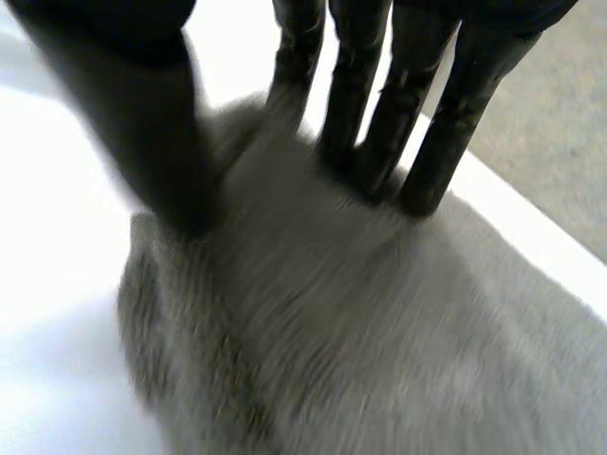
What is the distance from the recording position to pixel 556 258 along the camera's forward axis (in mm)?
489

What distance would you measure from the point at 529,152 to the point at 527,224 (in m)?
0.18

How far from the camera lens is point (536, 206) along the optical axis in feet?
2.08

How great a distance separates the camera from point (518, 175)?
2.184 feet

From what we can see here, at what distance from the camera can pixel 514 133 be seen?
67.7 centimetres

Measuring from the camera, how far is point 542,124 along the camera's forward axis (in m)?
0.64

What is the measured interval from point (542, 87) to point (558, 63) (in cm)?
4.1

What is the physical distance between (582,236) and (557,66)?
11.44 inches

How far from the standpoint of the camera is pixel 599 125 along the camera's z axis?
1.874ft

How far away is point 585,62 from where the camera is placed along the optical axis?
0.59 m

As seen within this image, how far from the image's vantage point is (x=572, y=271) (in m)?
0.48

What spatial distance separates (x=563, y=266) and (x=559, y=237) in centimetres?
10.0

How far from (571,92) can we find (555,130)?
0.06 meters

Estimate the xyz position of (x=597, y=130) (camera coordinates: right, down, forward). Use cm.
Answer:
(46.0, -14.6, 57.2)

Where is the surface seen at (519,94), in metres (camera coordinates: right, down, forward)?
(0.399, -0.237, 0.674)

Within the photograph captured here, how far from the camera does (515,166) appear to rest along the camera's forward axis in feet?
2.20

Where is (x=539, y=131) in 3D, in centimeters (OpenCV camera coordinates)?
(41.4, -16.1, 64.2)

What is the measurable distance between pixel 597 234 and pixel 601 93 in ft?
0.72
